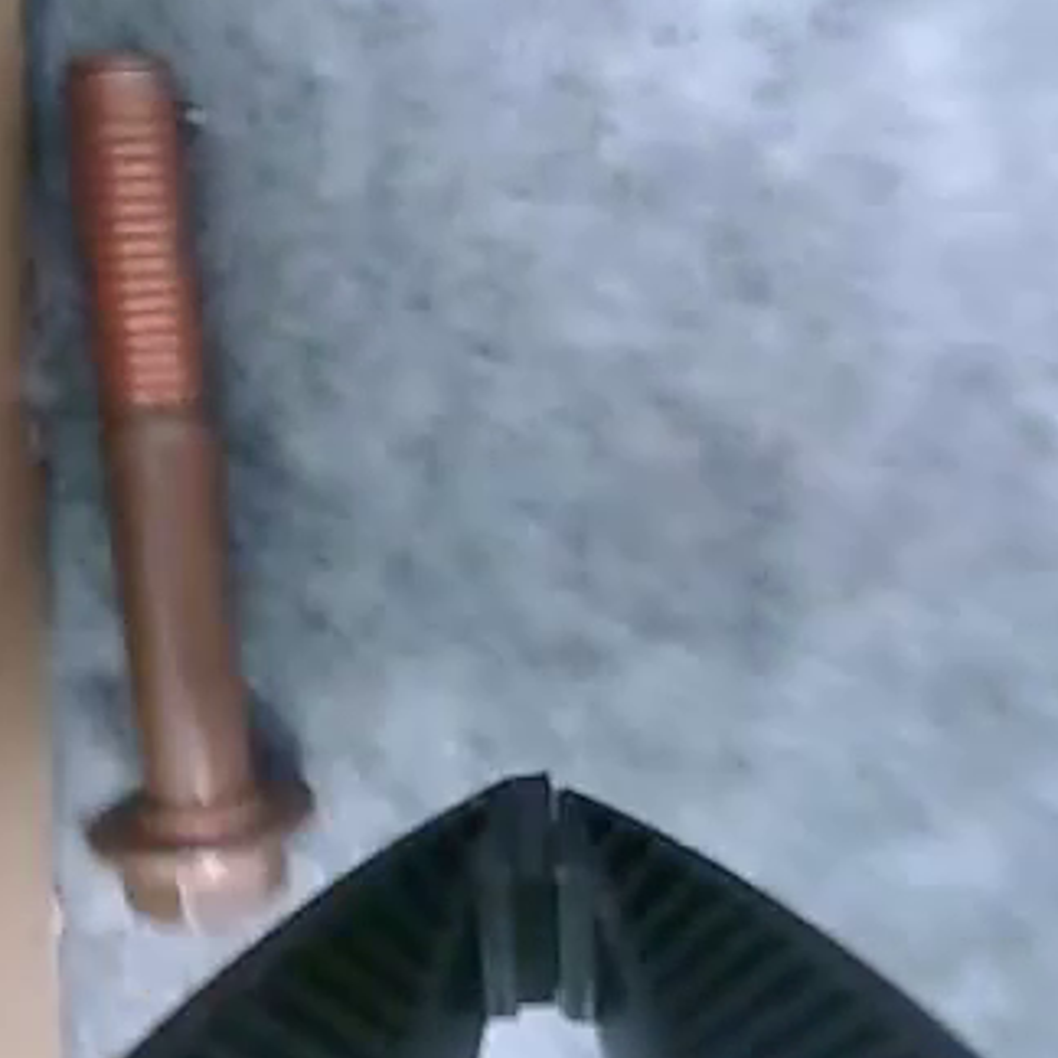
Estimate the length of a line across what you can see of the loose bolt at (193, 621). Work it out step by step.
Actual size ≈ 7.2 cm
Endpoints: (175, 89), (204, 912)
Size in pixels = sqrt((204 - 175)^2 + (912 - 89)^2) = 824 px
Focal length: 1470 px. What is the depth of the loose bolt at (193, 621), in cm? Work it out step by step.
Depth = focal length * actual size / size in pixels = 1470 * 7.2 / 824 = 12.8 cm
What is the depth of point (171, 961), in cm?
15.8
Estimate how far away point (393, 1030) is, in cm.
10.1
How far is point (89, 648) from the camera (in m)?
0.14
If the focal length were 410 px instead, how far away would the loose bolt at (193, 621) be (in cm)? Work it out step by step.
Depth = focal length * actual size / size in pixels = 410 * 7.2 / 824 = 3.6 cm
